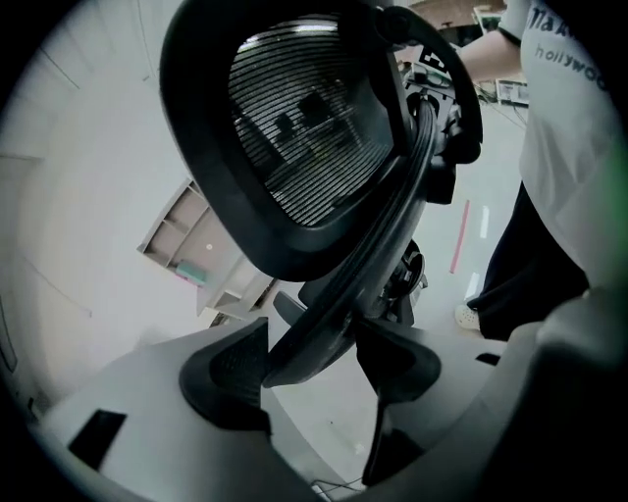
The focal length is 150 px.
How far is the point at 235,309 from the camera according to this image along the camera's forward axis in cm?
115.2

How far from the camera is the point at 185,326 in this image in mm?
1134

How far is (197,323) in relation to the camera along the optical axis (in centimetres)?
121.3

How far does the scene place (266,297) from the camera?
1695 millimetres

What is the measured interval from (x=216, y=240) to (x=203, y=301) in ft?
1.688

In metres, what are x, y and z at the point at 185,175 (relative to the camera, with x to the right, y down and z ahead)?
(-0.967, -0.559, 0.851)

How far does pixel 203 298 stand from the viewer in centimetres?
94.3

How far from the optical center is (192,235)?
1014 millimetres

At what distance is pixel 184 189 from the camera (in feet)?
2.791

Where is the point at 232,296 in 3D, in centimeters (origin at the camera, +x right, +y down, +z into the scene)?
(-79.3, 47.1, 130.5)

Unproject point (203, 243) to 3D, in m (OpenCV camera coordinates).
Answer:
(-0.925, -0.040, 1.085)

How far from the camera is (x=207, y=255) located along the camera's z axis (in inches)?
44.47

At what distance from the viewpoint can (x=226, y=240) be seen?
1198mm

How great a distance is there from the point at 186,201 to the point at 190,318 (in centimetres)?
112.1

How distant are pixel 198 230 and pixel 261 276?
0.727 meters
